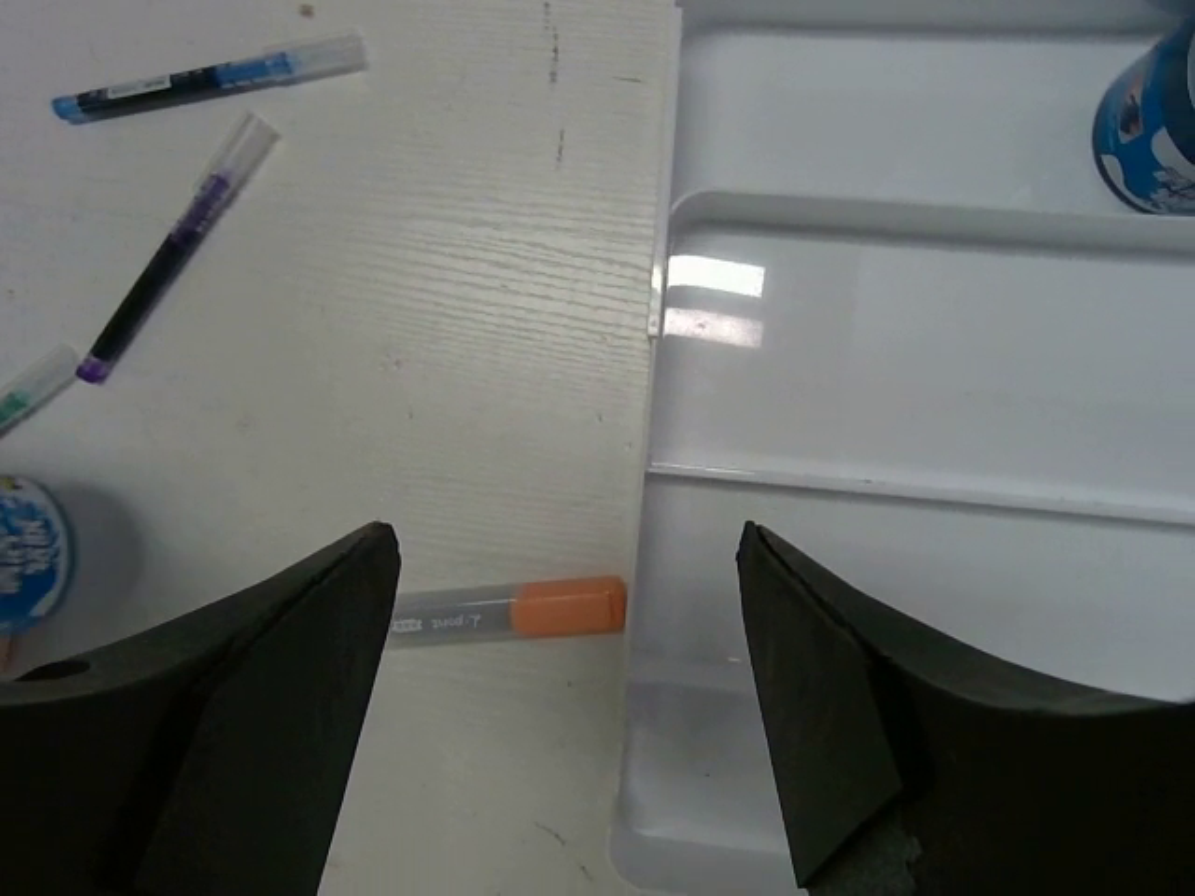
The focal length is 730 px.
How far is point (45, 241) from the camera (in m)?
0.33
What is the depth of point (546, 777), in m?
0.32
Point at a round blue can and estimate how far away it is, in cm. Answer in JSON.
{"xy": [34, 540], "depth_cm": 27.4}
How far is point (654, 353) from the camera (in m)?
0.29
